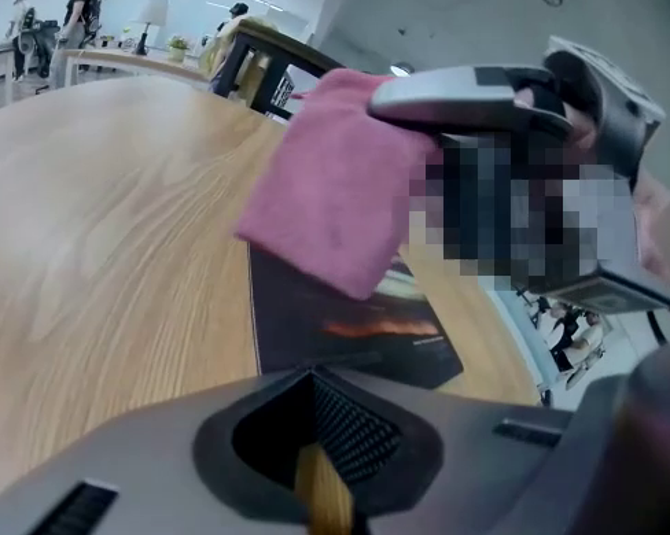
> Roughly how far is the point at (245, 170) from the point at (338, 124) in the actual scene?
~157 mm
> Roughly how far is the point at (327, 391) from the point at (203, 259) in the actual scene?
~105 mm
> Roughly how far is the point at (133, 317) from the point at (140, 139) in the actual scene?
~220 mm
> between the point at (203, 259) and the point at (140, 139) which is further from camera
the point at (140, 139)
